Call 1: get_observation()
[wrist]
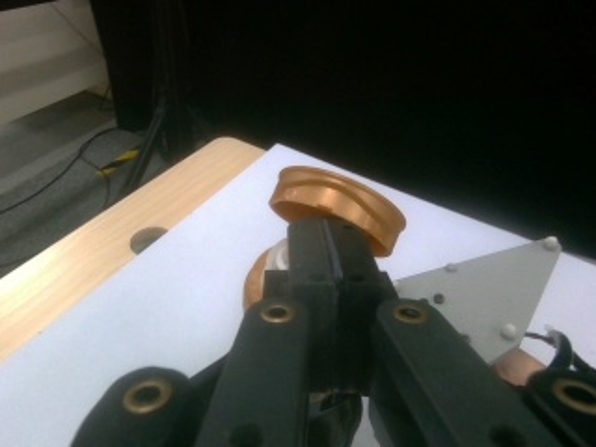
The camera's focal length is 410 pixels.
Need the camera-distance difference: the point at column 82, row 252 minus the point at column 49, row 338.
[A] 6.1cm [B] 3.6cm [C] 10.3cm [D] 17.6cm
C
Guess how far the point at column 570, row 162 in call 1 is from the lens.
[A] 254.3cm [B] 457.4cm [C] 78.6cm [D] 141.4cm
C
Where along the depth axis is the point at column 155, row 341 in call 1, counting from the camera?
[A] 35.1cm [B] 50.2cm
A
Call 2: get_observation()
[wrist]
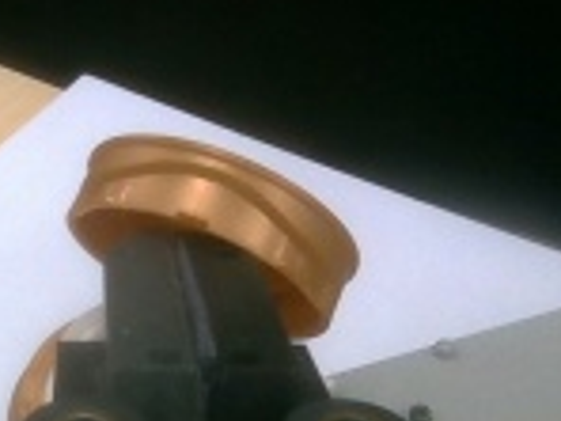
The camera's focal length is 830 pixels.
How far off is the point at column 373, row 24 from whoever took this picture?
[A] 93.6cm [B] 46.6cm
A
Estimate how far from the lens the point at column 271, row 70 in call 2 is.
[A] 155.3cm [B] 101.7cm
B
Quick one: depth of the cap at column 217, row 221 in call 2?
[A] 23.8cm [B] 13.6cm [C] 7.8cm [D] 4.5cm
B
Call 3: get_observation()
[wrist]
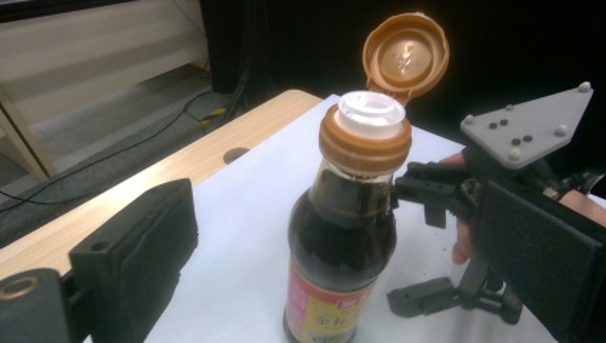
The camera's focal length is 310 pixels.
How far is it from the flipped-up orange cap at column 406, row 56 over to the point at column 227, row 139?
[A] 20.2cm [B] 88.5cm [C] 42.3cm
C
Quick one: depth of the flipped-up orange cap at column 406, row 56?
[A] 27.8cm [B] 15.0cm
B
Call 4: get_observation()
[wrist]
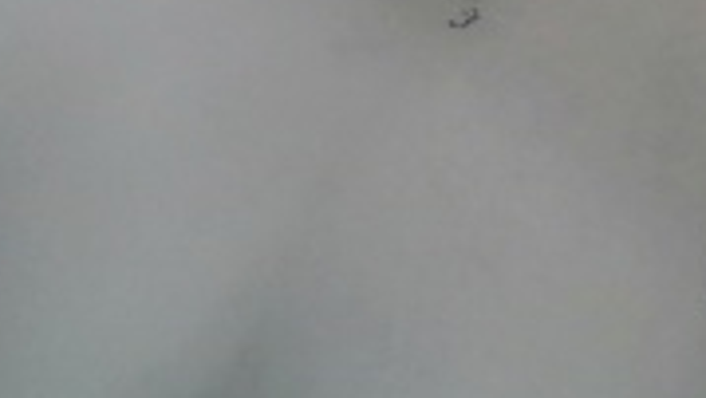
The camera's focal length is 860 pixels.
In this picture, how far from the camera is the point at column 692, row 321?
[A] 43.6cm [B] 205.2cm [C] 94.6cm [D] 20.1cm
D
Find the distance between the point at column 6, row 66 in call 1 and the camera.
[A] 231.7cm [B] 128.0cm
B
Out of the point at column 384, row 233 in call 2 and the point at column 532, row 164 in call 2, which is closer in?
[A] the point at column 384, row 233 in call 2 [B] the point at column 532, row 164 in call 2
A
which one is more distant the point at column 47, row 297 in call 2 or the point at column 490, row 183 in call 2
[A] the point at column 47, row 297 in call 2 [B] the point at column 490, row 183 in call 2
B
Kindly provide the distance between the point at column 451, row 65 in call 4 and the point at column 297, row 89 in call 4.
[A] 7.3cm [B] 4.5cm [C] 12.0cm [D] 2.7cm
B
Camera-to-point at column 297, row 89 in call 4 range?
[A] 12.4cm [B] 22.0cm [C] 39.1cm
B
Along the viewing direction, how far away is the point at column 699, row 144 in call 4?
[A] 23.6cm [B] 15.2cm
A
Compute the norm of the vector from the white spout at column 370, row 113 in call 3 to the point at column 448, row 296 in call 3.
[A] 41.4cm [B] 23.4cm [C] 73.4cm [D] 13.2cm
D
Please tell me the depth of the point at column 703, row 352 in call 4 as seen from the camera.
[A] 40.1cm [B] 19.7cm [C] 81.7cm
B
